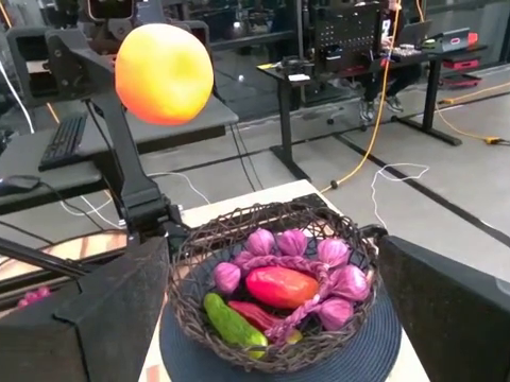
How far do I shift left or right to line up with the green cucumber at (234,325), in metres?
0.027 metres left, roughly.
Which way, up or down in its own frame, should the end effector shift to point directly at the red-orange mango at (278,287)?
Move the gripper down.
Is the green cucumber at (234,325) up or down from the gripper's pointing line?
Shift down.
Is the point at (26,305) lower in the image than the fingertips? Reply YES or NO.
YES.
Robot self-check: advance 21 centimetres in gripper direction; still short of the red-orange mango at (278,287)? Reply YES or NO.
YES
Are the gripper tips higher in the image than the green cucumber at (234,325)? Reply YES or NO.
YES.
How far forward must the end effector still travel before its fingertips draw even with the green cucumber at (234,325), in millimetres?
That'd be 271 millimetres.
